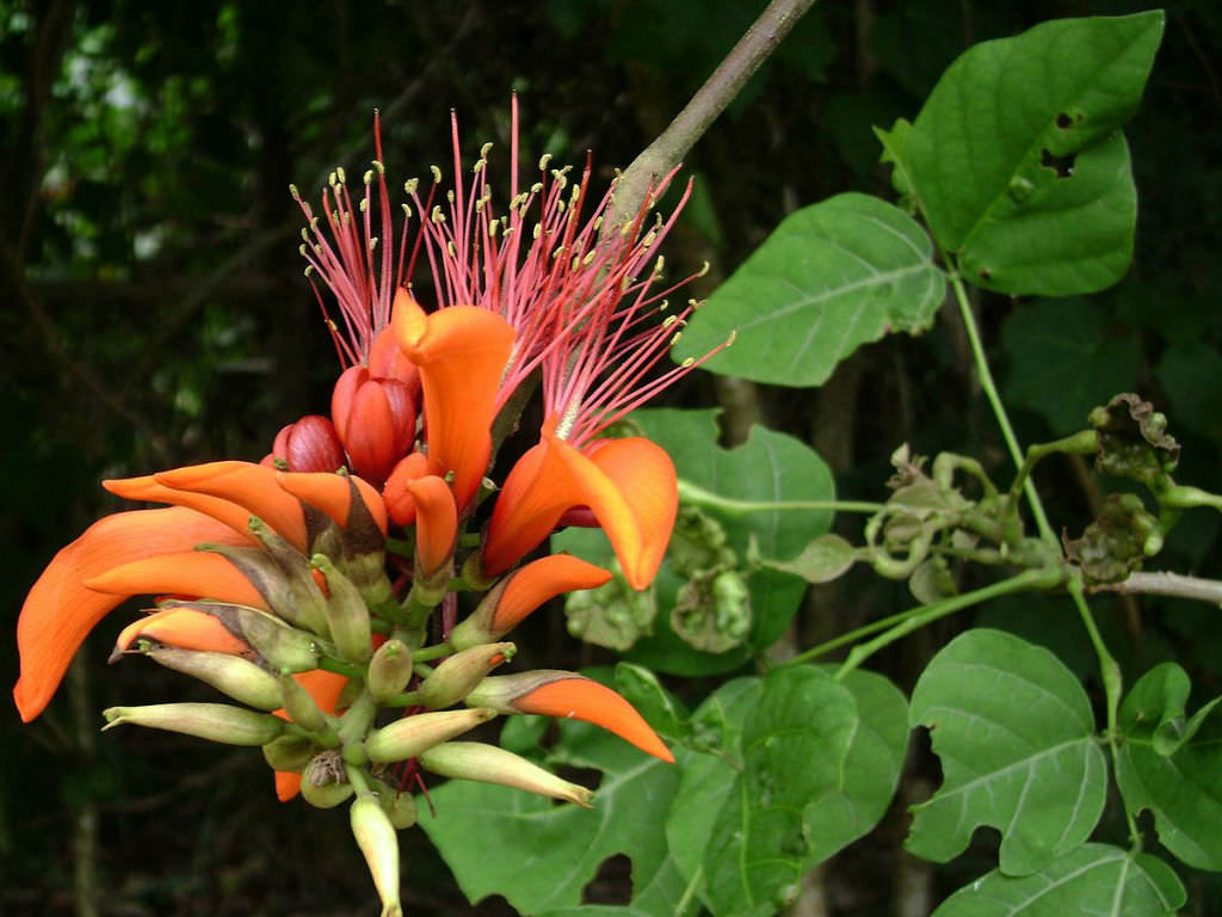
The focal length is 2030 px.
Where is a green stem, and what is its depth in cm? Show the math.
Location: (998, 404)
Edge pixels: (944, 252), (1049, 543)
Apparent size = sqrt((1049 - 944)^2 + (543 - 252)^2) = 309 px
Actual size: about 6.7 cm
Distance = focal length * actual size / apparent size = 2030 * 6.7 / 309 = 44.0 cm
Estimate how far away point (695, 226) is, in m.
0.594
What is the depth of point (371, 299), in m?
0.352
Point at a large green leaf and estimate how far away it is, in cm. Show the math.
Location: (1034, 155)
Edge pixels: (977, 283), (1092, 18)
Apparent size = sqrt((1092 - 977)^2 + (283 - 18)^2) = 289 px
Actual size: about 6.0 cm
Distance = focal length * actual size / apparent size = 2030 * 6.0 / 289 = 42.1 cm
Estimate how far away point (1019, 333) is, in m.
0.566
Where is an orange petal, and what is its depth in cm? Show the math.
Location: (84, 605)
Edge pixels: (12, 694), (173, 508)
Apparent size = sqrt((173 - 12)^2 + (694 - 508)^2) = 246 px
Actual size: about 3.7 cm
Distance = focal length * actual size / apparent size = 2030 * 3.7 / 246 = 30.5 cm
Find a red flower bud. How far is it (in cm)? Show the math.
Location: (309, 445)
Edge pixels: (272, 443), (343, 448)
Apparent size = sqrt((343 - 272)^2 + (448 - 443)^2) = 71 px
Actual size: about 1.1 cm
Distance = focal length * actual size / apparent size = 2030 * 1.1 / 71 = 31.5 cm
